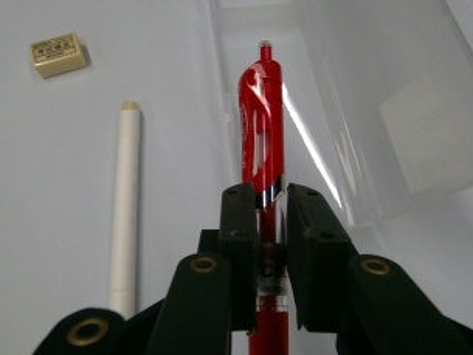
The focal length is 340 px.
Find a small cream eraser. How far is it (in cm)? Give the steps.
Position in the image: (58, 56)
Edge pixels: (33, 62), (81, 49)
Size in pixels = √((81 − 33)² + (62 − 49)²) = 50 px
True size ≈ 3.3 cm
Depth = focal length × true size / size in pixels = 340 × 3.3 / 50 = 22.4 cm
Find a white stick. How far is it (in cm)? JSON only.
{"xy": [124, 220], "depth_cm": 19.0}
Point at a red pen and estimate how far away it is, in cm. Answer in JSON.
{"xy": [259, 87], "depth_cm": 9.2}
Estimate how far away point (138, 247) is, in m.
0.193
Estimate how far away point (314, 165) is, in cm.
21.4
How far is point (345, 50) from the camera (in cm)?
25.0
